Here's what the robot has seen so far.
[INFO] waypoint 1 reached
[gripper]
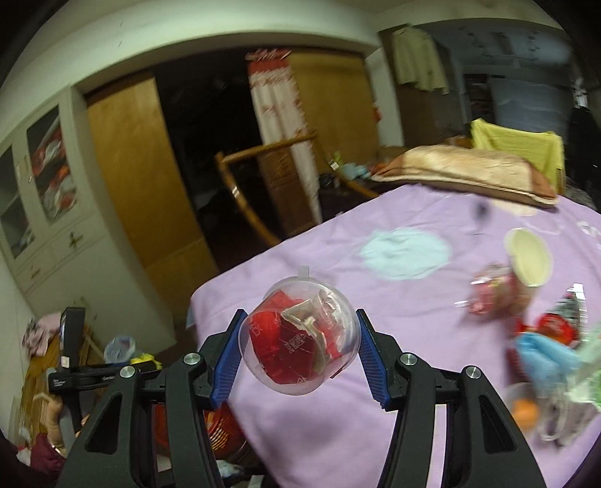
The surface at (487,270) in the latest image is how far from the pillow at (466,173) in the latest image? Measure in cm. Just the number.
46.2

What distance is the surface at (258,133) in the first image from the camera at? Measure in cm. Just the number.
173.3

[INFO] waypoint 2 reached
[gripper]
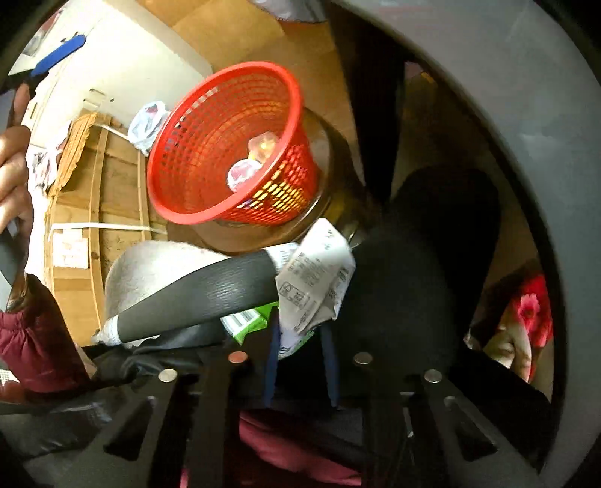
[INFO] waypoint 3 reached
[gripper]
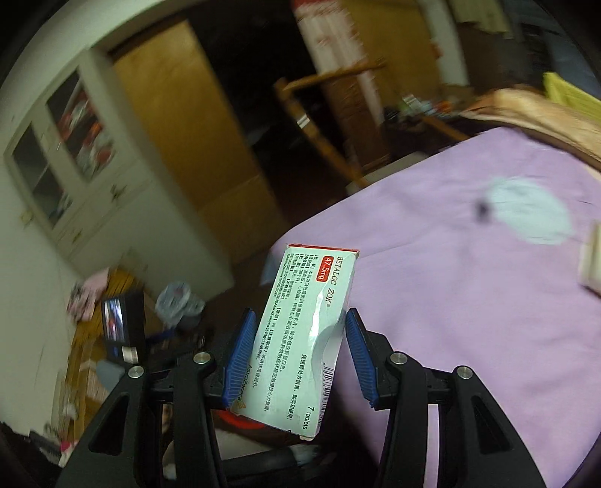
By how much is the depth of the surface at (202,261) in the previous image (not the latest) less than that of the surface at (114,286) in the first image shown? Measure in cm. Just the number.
77.8

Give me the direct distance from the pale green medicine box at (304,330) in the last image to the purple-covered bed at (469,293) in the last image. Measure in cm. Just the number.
17.0

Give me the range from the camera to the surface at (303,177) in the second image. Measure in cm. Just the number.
27.1

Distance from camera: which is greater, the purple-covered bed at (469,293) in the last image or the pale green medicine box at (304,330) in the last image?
purple-covered bed

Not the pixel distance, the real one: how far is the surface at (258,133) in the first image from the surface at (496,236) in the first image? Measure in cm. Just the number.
187.9

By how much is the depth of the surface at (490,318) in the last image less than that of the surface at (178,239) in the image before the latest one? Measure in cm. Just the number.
79.9

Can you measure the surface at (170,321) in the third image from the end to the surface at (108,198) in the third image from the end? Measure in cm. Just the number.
98.5

